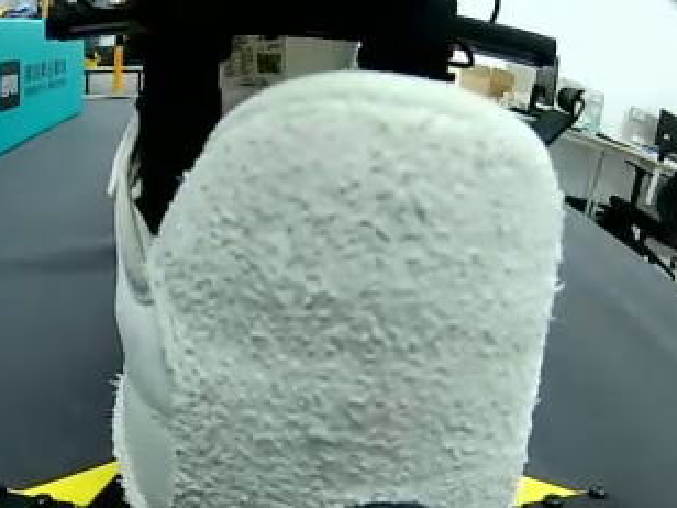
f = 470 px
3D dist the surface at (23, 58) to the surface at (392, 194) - 572mm.
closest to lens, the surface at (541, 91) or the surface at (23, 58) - The surface at (23, 58).
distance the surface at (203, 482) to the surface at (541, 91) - 3501mm.
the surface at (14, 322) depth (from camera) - 173mm.
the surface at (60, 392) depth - 143mm.
